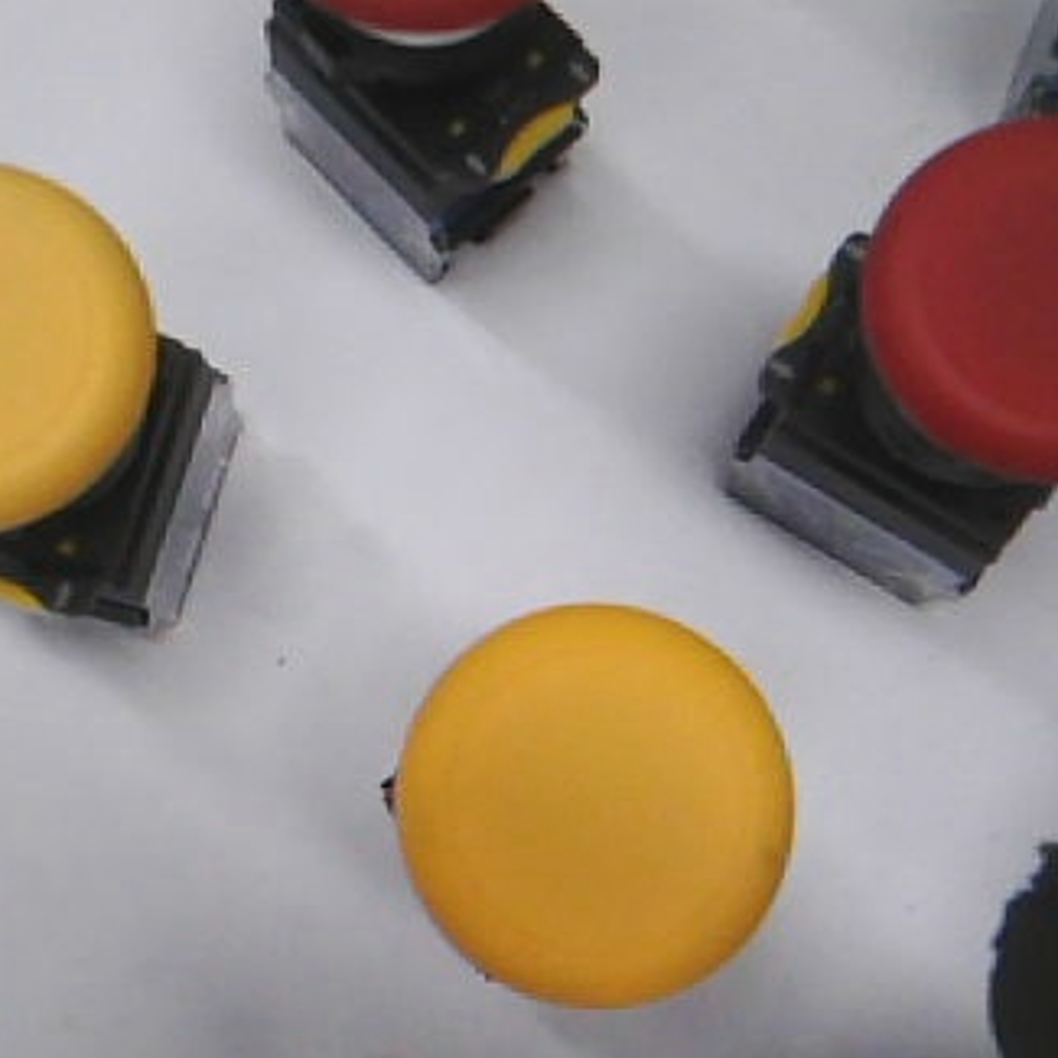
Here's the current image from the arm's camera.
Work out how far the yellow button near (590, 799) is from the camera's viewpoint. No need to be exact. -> 15 cm
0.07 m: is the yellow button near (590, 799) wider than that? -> no
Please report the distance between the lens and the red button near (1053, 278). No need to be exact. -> 16 cm
